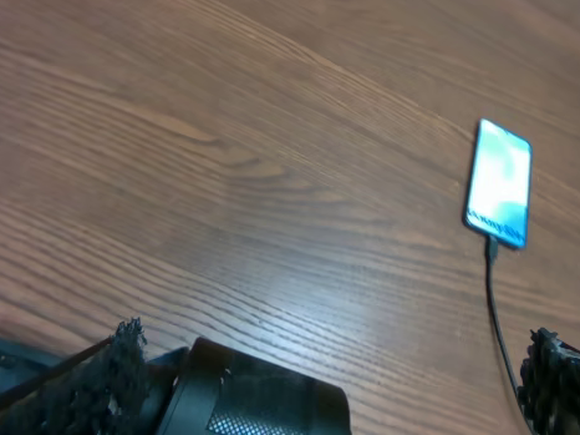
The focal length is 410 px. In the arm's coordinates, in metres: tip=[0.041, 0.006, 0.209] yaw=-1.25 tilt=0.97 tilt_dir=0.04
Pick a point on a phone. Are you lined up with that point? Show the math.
Phone: pixel (497, 205)
Spot straight below the gripper: (217, 389)
Error right in the picture ≈ 0.270 m
Error up in the picture ≈ 0.190 m
Picture right, in the arm's axes = (cos(yaw), sin(yaw)) = (cos(-1.25), sin(-1.25)) = (0.315, -0.949)
Picture up, in the arm's axes = (-sin(yaw), cos(yaw)) = (0.949, 0.315)
Move = error right × picture right + error up × picture up = 0.270 × (0.315, -0.949) + 0.190 × (0.949, 0.315) = (0.265, -0.196) m
Goal = tip + move = (0.041, 0.006) + (0.265, -0.196) = (0.306, -0.190) m
Distance to move = √(0.265² + (-0.196)²) = 0.330 m
Lined up (within 0.02 m)? 0.330 ≥ 0.02, so no
